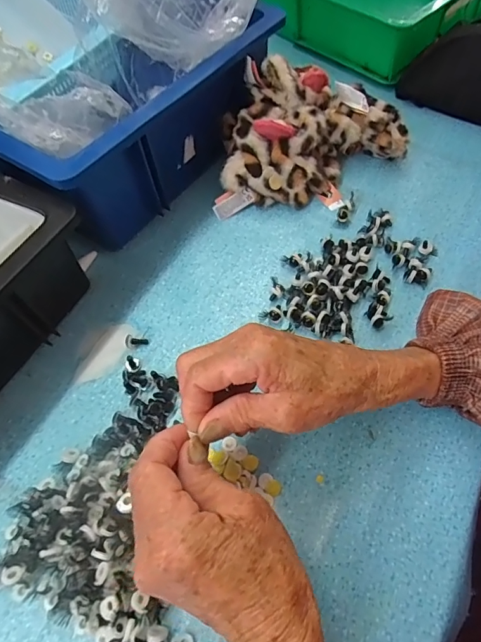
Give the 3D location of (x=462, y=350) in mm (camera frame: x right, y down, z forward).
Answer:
(157, 21, 266)

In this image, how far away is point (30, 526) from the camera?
0.306m

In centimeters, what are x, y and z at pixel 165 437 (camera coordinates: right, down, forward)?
(-4.0, 6.7, 24.7)

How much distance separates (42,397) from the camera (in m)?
0.367

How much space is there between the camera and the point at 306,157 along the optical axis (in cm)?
42.4

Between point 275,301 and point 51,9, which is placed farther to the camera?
point 51,9

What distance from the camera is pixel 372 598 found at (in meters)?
0.255

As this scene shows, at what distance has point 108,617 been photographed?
266 mm

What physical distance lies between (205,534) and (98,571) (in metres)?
0.125

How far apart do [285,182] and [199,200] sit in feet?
0.329

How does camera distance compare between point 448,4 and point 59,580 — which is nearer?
point 59,580

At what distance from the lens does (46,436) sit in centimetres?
34.8

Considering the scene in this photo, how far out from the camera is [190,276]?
16.22 inches

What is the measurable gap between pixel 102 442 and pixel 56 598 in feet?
0.324

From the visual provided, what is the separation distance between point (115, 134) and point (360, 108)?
0.253 metres

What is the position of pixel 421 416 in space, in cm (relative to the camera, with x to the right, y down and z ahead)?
(14.6, 7.6, 30.6)

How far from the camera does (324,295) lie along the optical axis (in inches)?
14.59

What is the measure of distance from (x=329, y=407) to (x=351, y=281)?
0.178 meters

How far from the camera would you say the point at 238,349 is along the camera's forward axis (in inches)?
9.38

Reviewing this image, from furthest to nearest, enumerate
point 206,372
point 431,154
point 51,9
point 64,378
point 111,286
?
point 51,9 > point 431,154 > point 111,286 > point 64,378 > point 206,372

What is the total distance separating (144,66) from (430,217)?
1.028 ft

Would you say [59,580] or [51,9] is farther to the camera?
[51,9]

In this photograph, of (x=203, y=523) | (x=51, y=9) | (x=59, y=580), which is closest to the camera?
(x=203, y=523)
